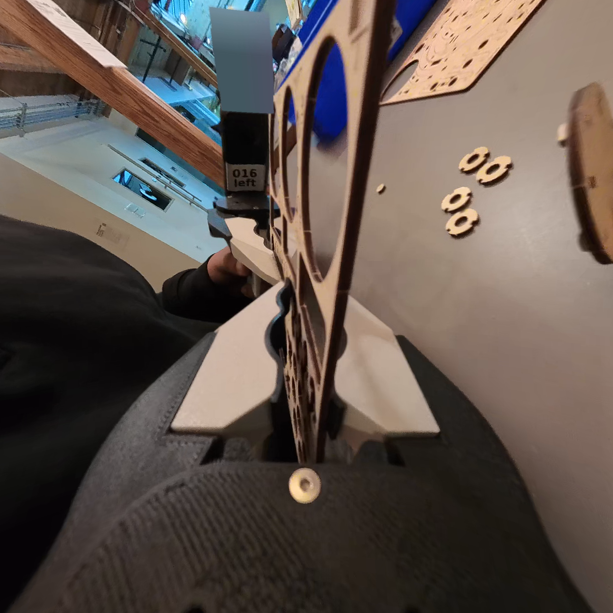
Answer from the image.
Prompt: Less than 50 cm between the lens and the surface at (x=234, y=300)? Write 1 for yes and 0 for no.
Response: 1

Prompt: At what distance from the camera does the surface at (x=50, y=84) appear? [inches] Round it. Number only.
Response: 157

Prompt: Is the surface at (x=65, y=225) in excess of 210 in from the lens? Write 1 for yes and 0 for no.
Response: 0

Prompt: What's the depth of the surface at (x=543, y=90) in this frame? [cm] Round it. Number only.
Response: 15

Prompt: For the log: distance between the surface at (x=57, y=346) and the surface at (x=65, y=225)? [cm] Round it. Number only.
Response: 461

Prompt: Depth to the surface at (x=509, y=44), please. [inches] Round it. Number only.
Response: 8

